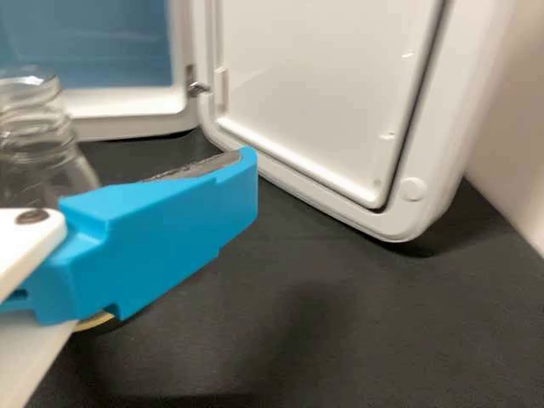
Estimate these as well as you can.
From where the picture was taken, point 372,53 is about 23.3 centimeters away.
From where the picture was taken, point 394,34 is about 21.9 centimeters away.
From where the picture was taken, point 264,329 is about 22.1 centimeters away.
